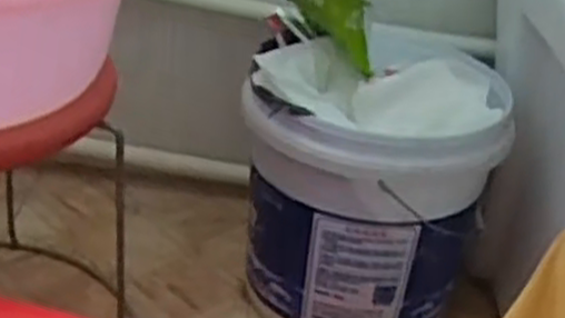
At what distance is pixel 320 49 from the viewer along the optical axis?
2.725 ft

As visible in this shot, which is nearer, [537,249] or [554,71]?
[554,71]

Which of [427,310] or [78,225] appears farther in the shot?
[78,225]

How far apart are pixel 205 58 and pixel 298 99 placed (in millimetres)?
289

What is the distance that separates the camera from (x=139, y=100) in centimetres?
109.3

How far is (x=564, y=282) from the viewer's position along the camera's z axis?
0.447 meters

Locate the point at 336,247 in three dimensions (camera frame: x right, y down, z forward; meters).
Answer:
(0.051, 0.084, 0.840)

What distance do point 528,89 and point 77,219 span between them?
54.5cm

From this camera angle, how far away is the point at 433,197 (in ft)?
2.660

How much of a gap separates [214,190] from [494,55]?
14.77 inches

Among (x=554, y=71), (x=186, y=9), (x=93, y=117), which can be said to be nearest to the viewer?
(x=93, y=117)

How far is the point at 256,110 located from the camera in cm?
82.3

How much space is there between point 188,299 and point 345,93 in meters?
0.290

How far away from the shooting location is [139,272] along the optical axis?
3.270ft

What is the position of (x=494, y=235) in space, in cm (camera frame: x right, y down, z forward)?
(22.8, 8.3, 96.4)

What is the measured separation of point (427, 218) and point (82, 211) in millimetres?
456

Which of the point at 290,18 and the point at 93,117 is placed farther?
the point at 290,18

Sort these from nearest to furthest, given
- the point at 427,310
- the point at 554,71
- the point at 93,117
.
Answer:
1. the point at 93,117
2. the point at 554,71
3. the point at 427,310

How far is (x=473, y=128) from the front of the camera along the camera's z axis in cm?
80.8

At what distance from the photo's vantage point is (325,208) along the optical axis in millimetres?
822

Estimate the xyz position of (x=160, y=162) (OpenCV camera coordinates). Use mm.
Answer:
(-155, 5, 1118)

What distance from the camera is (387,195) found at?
2.610ft

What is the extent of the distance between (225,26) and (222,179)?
203 mm
